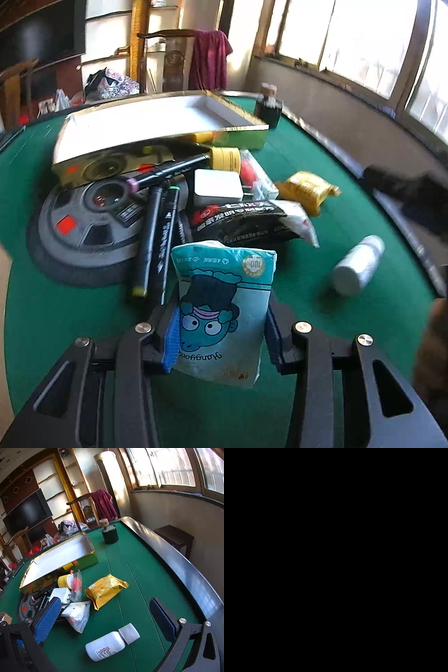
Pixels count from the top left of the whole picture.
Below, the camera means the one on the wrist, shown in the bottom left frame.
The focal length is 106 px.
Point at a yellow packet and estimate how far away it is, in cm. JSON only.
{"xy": [105, 589], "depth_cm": 20.2}
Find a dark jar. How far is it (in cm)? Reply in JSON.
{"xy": [110, 534], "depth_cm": 37.3}
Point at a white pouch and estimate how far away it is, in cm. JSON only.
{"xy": [77, 613], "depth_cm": 17.5}
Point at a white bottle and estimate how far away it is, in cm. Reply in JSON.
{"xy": [110, 642], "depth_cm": 12.0}
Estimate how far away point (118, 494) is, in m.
1.463
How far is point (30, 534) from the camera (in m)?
1.918
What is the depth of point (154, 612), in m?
0.091
